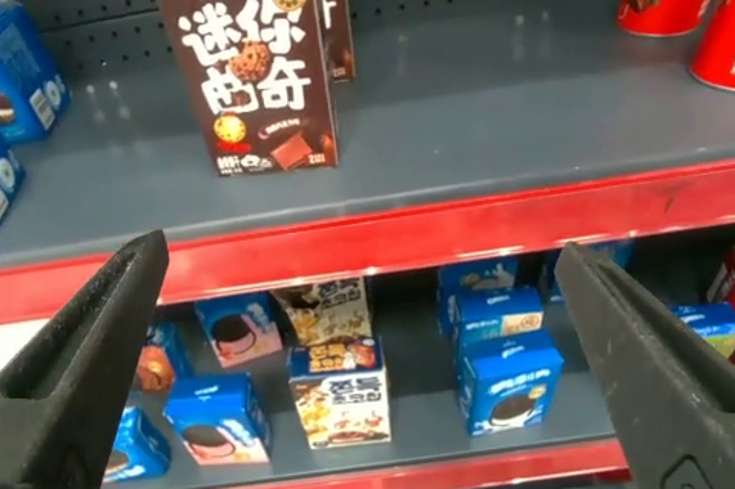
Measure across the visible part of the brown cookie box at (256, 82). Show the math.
True size ≈ 8.8 cm
Edges: (189, 89), (326, 75)
Size in pixels = √((326 − 189)² + (89 − 75)²) = 138 px
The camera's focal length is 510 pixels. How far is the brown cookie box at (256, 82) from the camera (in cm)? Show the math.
Depth = focal length × true size / size in pixels = 510 × 8.8 / 138 = 32.5 cm
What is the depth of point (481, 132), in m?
0.37
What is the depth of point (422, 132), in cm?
38.4
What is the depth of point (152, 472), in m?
0.67
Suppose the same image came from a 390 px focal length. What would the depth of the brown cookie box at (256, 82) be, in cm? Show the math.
Depth = focal length × true size / size in pixels = 390 × 8.8 / 138 = 24.9 cm
